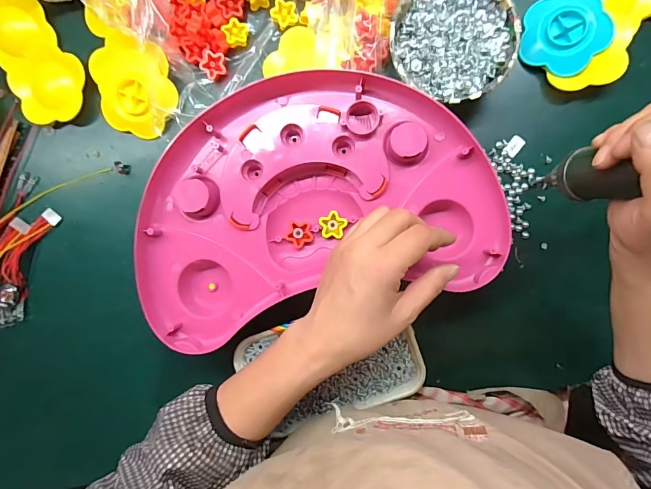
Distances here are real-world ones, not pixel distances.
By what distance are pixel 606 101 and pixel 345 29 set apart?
0.270 metres

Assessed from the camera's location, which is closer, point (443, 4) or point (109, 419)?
point (443, 4)

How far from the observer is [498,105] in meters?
0.367

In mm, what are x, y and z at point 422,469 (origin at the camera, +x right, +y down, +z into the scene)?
(55, 127, 206)

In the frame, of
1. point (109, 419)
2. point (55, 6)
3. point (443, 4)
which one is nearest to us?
point (443, 4)

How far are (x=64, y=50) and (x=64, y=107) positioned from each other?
57 millimetres

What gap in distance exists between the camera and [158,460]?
0.270 metres

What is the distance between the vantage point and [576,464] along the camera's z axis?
242 mm

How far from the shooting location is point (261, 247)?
353mm

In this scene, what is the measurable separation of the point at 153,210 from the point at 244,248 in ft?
0.316

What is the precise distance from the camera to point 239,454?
0.286 meters

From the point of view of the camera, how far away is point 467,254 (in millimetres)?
342

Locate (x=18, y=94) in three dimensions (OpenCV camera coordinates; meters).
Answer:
(-0.318, -0.156, 0.388)

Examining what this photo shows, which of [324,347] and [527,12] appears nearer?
[324,347]

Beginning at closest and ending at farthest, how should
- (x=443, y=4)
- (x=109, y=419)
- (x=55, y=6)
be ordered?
(x=443, y=4) → (x=55, y=6) → (x=109, y=419)

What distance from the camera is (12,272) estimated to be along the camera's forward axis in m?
0.402

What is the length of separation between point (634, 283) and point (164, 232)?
0.394 meters

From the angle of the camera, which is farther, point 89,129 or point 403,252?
point 89,129

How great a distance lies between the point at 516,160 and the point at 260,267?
278 mm

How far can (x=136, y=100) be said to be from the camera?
1.233 feet

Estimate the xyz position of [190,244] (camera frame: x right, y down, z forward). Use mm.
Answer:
(-132, 0, 364)

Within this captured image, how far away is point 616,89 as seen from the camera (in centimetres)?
35.4

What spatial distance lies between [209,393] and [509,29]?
41.7 cm
